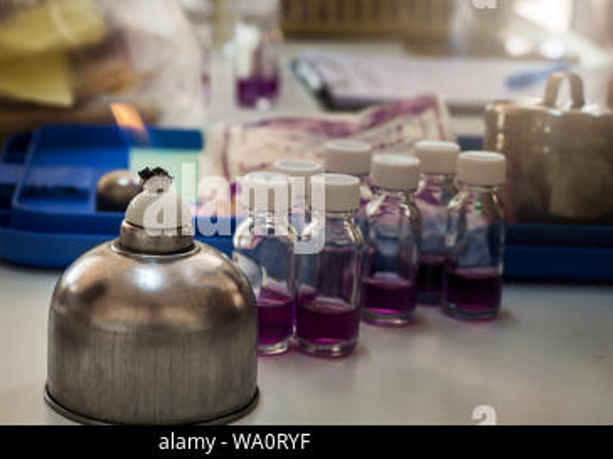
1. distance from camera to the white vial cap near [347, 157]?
Around 30.6 inches.
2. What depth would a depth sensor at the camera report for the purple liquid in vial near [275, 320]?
It's 28.1 inches away.
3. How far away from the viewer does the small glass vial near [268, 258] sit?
Maybe 28.6 inches.
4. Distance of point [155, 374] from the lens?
It's roughly 24.6 inches from the lens.
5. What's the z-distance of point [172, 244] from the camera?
Maybe 25.2 inches.
